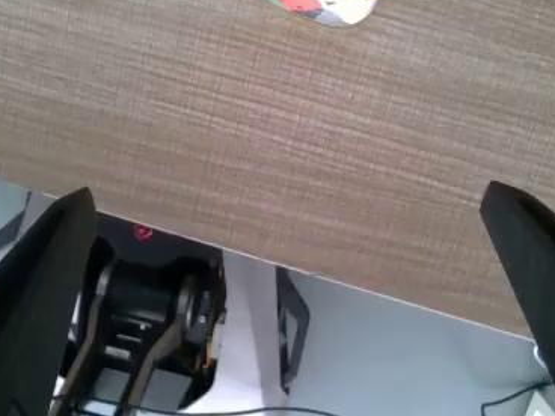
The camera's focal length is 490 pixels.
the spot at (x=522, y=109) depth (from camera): 25 centimeters
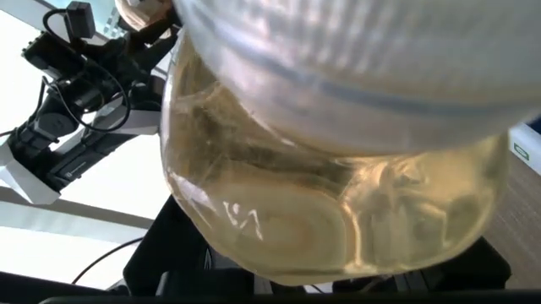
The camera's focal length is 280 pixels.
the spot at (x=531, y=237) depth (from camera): 26 centimeters
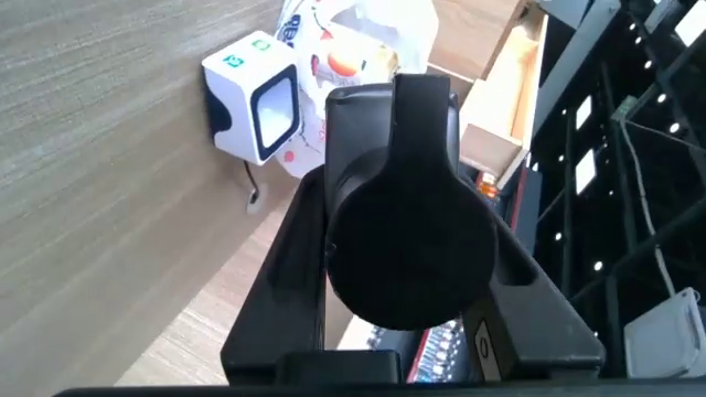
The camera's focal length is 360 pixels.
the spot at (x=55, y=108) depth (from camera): 24 centimeters
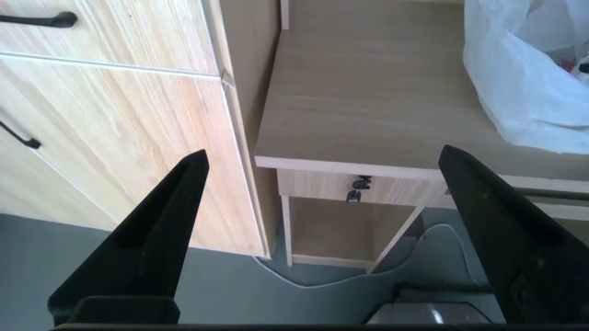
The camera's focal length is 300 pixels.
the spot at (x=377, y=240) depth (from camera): 91 centimeters
